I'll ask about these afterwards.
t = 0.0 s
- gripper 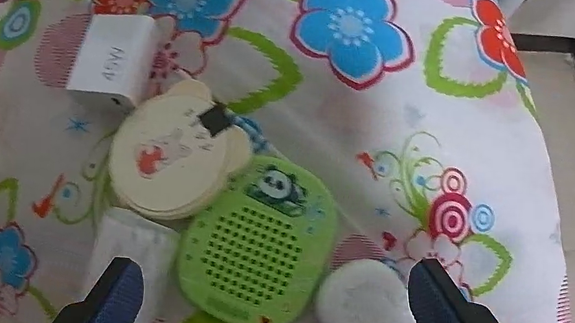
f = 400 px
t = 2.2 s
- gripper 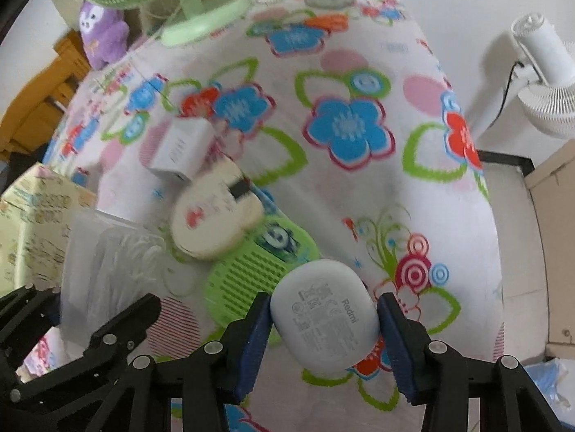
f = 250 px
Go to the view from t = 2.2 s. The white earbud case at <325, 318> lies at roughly 103 mm from the camera.
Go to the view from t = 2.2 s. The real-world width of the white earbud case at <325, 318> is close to 43 mm.
